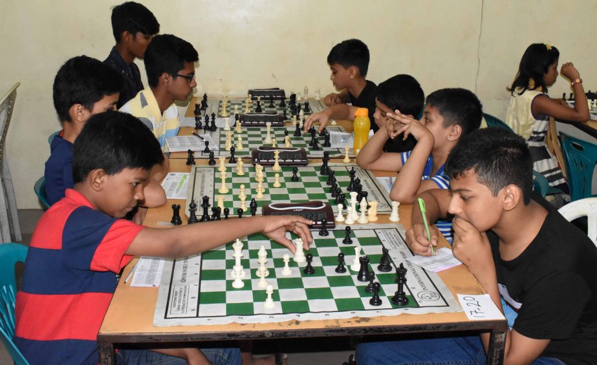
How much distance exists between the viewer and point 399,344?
230cm

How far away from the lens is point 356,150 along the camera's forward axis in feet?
11.7

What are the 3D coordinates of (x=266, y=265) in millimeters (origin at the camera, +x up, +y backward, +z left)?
(-307, -2152, 117)

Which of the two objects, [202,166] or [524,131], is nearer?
[202,166]

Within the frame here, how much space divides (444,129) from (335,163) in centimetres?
69

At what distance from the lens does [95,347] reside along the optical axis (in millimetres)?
1944

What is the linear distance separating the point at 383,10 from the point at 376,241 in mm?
3399

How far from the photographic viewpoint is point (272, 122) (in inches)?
164

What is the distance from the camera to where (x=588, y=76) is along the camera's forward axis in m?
5.54

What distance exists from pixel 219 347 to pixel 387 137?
60.4 inches

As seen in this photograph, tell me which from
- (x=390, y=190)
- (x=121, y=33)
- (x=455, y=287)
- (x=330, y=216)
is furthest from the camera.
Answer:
(x=121, y=33)

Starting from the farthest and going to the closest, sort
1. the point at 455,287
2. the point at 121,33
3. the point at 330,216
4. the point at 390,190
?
1. the point at 121,33
2. the point at 390,190
3. the point at 330,216
4. the point at 455,287

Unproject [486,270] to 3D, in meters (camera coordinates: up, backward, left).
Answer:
(-0.31, -2.04, -0.66)

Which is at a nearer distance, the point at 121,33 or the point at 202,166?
the point at 202,166

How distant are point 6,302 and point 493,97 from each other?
15.2 ft

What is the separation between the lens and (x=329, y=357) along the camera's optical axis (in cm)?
316

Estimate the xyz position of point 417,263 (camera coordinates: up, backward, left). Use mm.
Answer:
(-301, -2164, -443)

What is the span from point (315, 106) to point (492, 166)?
296 centimetres

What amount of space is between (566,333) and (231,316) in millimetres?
1061

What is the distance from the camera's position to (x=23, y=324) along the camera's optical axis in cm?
192

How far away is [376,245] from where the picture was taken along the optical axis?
2.33m

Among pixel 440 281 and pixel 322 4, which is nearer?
pixel 440 281

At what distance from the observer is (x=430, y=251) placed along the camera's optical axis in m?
2.22
